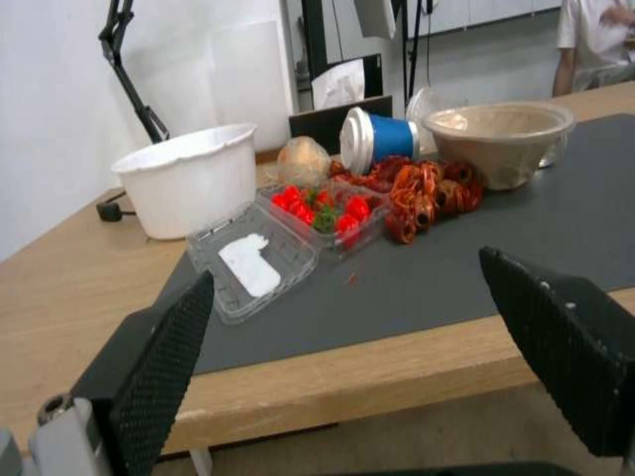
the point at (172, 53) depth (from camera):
72.6 cm
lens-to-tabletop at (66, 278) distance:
44.3 cm
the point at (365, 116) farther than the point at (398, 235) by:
16.2 cm
